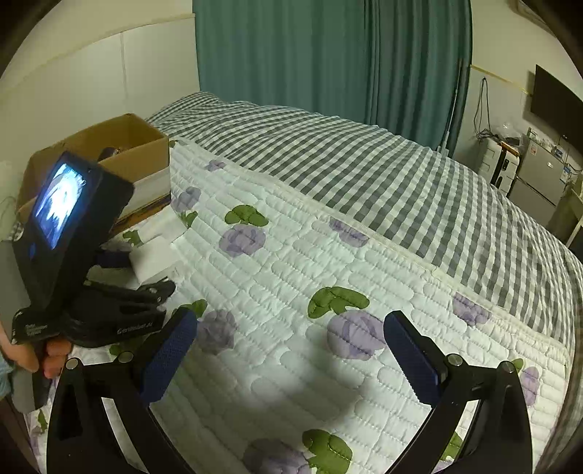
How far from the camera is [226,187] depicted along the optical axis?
27.4 centimetres

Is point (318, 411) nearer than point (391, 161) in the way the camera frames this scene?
Yes

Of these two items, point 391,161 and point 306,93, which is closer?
point 391,161

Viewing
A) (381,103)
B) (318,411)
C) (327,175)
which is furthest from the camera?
(381,103)

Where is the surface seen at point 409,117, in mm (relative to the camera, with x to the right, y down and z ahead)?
(1047, -1126, 1556)

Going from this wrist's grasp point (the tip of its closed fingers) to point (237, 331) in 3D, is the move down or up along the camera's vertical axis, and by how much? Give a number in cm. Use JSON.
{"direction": "down", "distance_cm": 3.2}

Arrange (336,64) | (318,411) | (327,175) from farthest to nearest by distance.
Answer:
1. (336,64)
2. (327,175)
3. (318,411)

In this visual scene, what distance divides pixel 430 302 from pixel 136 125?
465mm

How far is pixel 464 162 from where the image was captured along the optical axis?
1.354 m

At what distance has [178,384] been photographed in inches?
5.22

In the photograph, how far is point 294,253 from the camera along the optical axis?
208 mm

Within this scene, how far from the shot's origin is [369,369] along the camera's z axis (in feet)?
0.442

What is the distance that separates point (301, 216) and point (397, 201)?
110 millimetres

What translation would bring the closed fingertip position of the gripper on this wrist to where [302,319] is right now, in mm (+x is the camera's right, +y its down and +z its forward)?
(8, 21, 40)

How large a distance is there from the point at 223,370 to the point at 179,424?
5.8 centimetres

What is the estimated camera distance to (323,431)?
0.347 feet

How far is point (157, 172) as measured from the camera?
0.244 m

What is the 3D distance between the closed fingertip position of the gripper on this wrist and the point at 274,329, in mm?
48

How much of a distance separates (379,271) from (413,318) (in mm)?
52

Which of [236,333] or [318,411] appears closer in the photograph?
[318,411]

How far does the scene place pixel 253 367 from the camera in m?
0.144

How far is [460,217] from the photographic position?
210 millimetres

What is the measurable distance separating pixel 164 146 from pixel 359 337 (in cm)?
29.3

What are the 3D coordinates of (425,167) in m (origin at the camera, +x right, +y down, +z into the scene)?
(0.194, -0.112, 0.270)

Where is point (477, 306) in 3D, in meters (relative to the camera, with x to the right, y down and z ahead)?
(0.172, 0.056, 0.148)

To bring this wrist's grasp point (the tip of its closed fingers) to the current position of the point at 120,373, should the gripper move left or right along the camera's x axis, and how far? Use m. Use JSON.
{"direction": "left", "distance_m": 0.060}

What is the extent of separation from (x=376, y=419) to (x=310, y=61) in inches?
64.35
